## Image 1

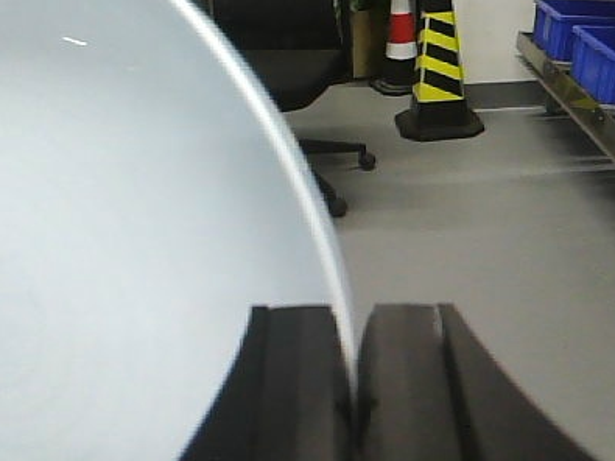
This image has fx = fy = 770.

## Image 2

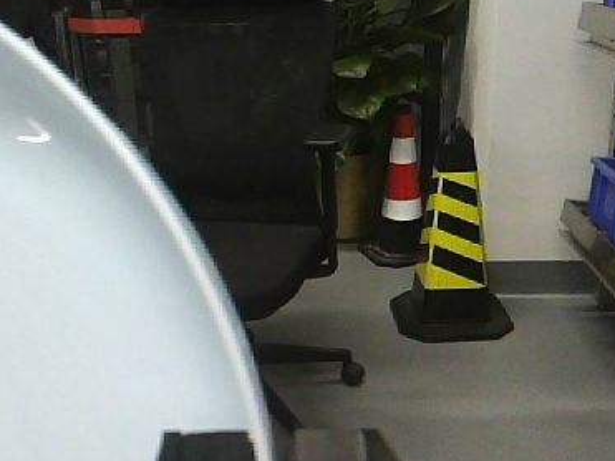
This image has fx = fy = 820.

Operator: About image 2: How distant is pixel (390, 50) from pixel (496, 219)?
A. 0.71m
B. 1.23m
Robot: A
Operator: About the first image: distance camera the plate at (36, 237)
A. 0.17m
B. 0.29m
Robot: A
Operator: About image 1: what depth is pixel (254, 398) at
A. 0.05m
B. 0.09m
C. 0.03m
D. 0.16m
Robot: B
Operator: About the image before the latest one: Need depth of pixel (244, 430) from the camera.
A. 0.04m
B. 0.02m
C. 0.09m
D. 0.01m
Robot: C
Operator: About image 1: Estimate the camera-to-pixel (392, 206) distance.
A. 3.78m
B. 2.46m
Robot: B
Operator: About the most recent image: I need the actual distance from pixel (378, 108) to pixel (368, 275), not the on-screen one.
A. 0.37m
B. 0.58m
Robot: B
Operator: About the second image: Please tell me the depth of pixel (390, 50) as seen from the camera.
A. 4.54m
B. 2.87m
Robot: B
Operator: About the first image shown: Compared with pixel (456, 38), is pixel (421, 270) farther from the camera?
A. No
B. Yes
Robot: A
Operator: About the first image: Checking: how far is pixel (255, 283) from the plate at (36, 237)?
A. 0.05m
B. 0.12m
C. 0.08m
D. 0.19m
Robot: A
